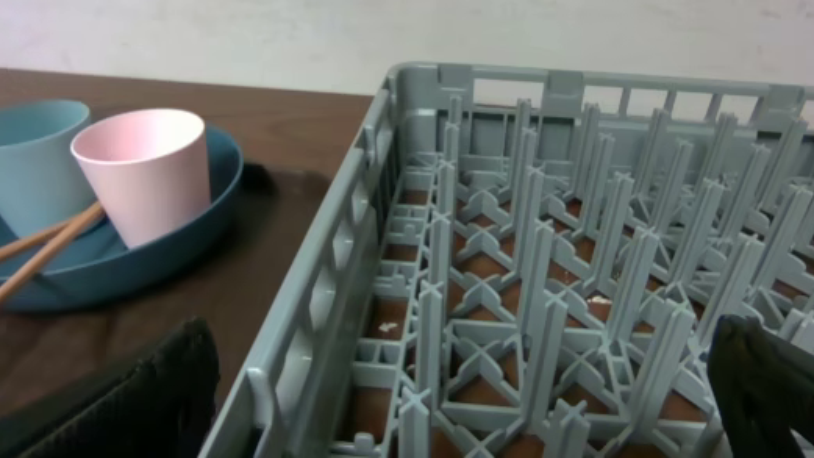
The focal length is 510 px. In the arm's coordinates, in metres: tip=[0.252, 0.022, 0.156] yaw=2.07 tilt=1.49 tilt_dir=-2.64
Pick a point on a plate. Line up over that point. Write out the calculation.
Plate: at (100, 271)
Where the gripper would land: below the image
Gap right in the image ≈ -0.197 m
Gap up in the image ≈ 0.153 m
Image right, in the arm's axes = (cos(yaw), sin(yaw)) = (cos(2.07), sin(2.07)) = (-0.479, 0.878)
Image up, in the arm's axes = (-sin(yaw), cos(yaw)) = (-0.878, -0.479)
Move = gap right * image right + gap up * image up = -0.197 * (-0.479, 0.878) + 0.153 * (-0.878, -0.479) = (-0.040, -0.246) m
New position = tip + move = (0.252, 0.022) + (-0.040, -0.246) = (0.212, -0.224) m
Distance to move = sqrt((-0.040)^2 + (-0.246)^2) = 0.249 m
Lined up to begin with (within 0.02 m)? 0.249 >= 0.02, so no
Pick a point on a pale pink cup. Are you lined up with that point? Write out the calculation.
Pale pink cup: at (146, 163)
Where the gripper would land: below the image
Gap right in the image ≈ -0.183 m
Gap up in the image ≈ 0.198 m
Image right, in the arm's axes = (cos(yaw), sin(yaw)) = (cos(2.07), sin(2.07)) = (-0.479, 0.878)
Image up, in the arm's axes = (-sin(yaw), cos(yaw)) = (-0.878, -0.479)
Move = gap right * image right + gap up * image up = -0.183 * (-0.479, 0.878) + 0.198 * (-0.878, -0.479) = (-0.086, -0.256) m
New position = tip + move = (0.252, 0.022) + (-0.086, -0.256) = (0.166, -0.234) m
Distance to move = sqrt((-0.086)^2 + (-0.256)^2) = 0.270 m
Lined up (within 0.02 m)? 0.270 >= 0.02, so no
